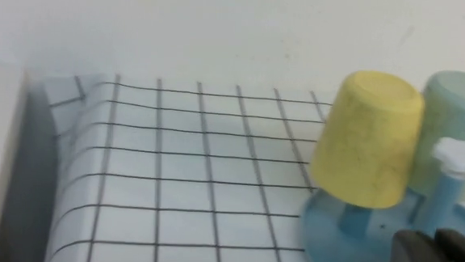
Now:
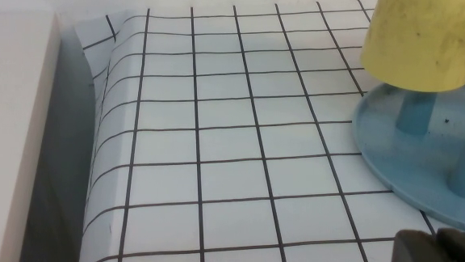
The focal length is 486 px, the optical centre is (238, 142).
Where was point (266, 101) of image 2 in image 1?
[224, 187]
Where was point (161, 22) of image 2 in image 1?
[129, 91]
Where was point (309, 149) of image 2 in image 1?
[259, 240]
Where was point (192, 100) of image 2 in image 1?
[154, 178]
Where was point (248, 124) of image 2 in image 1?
[206, 210]
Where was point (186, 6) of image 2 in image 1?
[154, 78]
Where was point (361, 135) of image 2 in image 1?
[306, 232]
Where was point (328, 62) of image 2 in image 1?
[282, 153]
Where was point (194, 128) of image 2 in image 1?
[155, 209]
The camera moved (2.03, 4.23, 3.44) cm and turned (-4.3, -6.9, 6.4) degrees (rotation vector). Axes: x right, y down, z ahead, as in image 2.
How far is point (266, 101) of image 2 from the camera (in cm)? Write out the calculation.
In image 1: (224, 187)
Lens distortion: small
Without the rotation = (224, 187) rotated by (4.3, 6.9, -6.4) degrees = (286, 149)
Parallax in y = 149 - 101 = 48 px
Pixels from centre = 149 - 142 = 7 px
Depth = (focal length · move down - pixels from centre · move ahead) / parallax = (486 · 4.23 - 7 · 3.44) / 48 = (2055.78 - 24.08) / 48 = 2031.7 / 48 = 42.3 cm
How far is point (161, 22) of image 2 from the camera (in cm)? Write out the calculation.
In image 1: (129, 91)
Lens distortion: small
Without the rotation = (129, 91) rotated by (4.3, 6.9, -6.4) degrees = (181, 64)
Parallax in y = 64 - 22 = 42 px
Pixels from centre = 64 - 142 = -78 px
Depth = (focal length · move down - pixels from centre · move ahead) / parallax = (486 · 4.23 - (-78) · 3.44) / 42 = (2055.78 - (-268.32)) / 42 = 2324.1 / 42 = 55.3 cm
